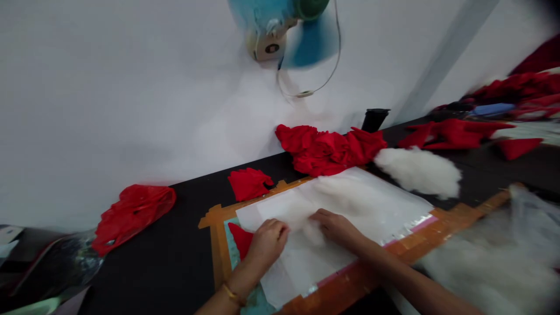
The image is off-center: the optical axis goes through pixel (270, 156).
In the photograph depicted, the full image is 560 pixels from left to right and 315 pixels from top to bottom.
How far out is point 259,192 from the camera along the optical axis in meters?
0.481

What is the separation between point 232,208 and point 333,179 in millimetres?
361

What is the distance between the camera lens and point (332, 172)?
52.3 centimetres

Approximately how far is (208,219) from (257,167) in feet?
1.679

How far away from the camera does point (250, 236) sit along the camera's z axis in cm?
35.2

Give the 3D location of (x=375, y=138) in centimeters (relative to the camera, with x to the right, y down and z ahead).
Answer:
(40.0, -9.3, 52.2)

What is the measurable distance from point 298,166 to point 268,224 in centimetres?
28.4

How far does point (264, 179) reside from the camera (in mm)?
482

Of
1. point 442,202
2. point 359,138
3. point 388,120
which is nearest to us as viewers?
point 442,202

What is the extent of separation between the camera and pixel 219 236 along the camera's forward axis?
394mm

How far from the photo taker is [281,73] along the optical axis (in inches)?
18.06

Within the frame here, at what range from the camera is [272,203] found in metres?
0.462

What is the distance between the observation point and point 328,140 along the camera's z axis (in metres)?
0.518

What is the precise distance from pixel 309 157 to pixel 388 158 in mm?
256

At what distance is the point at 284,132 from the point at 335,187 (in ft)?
1.113

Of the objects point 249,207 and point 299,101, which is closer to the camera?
point 249,207

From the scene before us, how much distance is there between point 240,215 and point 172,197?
292mm

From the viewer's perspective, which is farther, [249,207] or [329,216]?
[249,207]

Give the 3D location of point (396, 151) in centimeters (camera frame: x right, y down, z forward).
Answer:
(42.2, -2.4, 45.8)

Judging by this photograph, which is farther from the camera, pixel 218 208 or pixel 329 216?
pixel 218 208

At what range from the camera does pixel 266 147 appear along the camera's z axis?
26.36 inches

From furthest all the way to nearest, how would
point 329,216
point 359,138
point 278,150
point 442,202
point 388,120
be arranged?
point 388,120 > point 278,150 > point 359,138 > point 442,202 > point 329,216

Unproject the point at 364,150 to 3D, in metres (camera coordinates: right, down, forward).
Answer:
(0.371, -0.036, 0.544)
